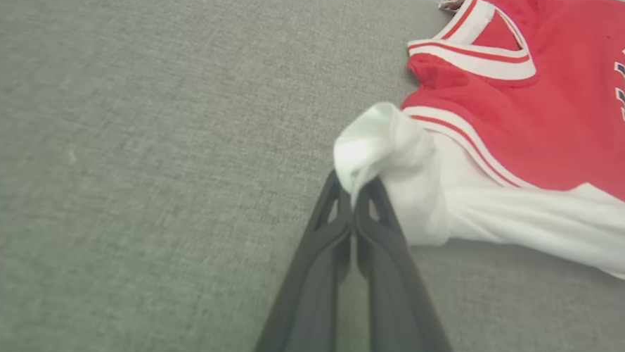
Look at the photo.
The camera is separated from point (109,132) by 140 millimetres.
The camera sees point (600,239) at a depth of 117 millimetres.
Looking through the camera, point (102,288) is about 109 millimetres away.
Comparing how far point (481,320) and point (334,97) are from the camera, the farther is point (334,97).
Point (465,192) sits 129 millimetres from the camera.
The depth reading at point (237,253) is 120 millimetres.
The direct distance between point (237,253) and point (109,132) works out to 70 millimetres.
